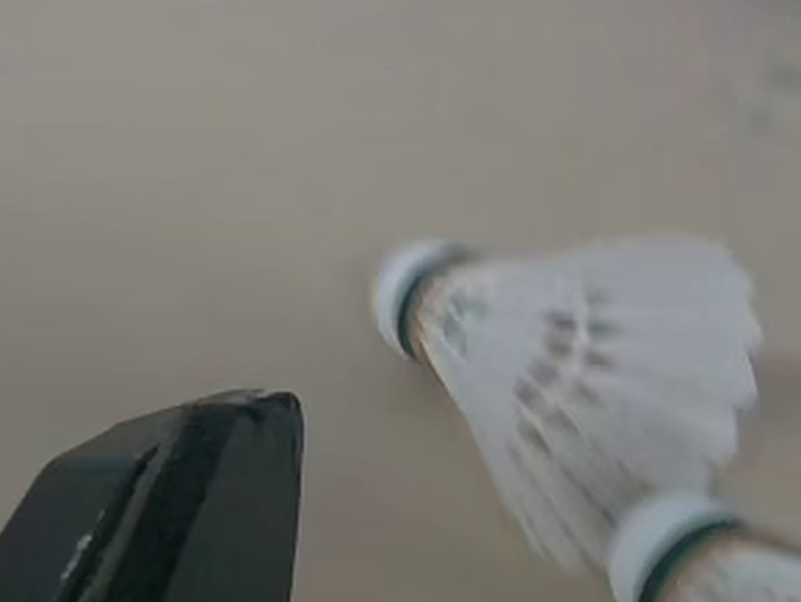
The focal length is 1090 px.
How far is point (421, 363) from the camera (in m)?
0.23
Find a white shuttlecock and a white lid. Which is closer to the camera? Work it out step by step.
White shuttlecock: pixel (595, 363), depth ≈ 19.2 cm
White lid: pixel (675, 515), depth ≈ 17.1 cm
Depths: 17.1 < 19.2
Answer: white lid
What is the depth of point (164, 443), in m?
0.08
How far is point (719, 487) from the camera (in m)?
0.20
